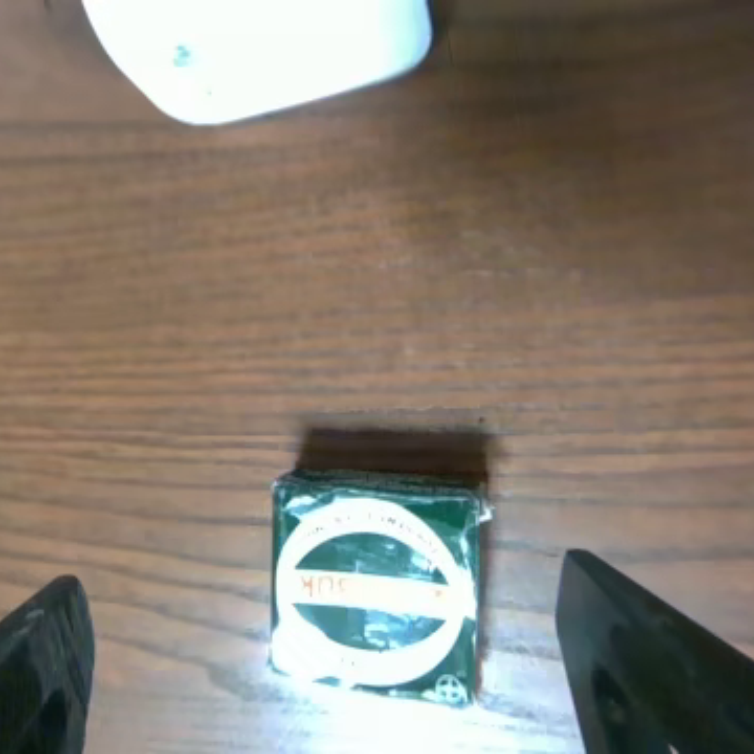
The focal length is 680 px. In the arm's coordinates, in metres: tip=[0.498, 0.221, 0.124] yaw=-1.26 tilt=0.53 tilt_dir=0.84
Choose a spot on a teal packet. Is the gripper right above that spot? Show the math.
Teal packet: at (375, 583)
Where the gripper would land: (411, 505)
Gap right in the image: about -0.011 m
Gap up in the image: about -0.023 m
Image right, in the arm's axes = (cos(yaw), sin(yaw)) = (cos(-1.26), sin(-1.26)) = (0.306, -0.952)
Image up, in the arm's axes = (-sin(yaw), cos(yaw)) = (0.952, 0.306)
Move = gap right * image right + gap up * image up = -0.011 * (0.306, -0.952) + (-0.023) * (0.952, 0.306) = (-0.025, 0.003) m
Goal = tip + move = (0.498, 0.221) + (-0.025, 0.003) = (0.473, 0.224) m
Length of the move = sqrt((-0.025)^2 + 0.003^2) = 0.025 m
Lined up (within 0.02 m)? 0.025 >= 0.02, so no
